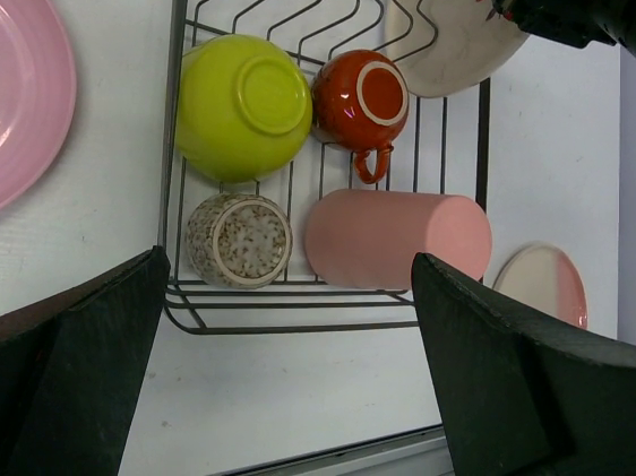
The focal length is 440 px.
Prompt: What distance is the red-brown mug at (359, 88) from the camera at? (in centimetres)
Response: 33.3 centimetres

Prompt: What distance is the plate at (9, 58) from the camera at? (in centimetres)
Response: 28.0 centimetres

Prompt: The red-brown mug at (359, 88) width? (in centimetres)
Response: 7.8 centimetres

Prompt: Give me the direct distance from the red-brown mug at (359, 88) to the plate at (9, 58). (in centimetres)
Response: 23.6 centimetres

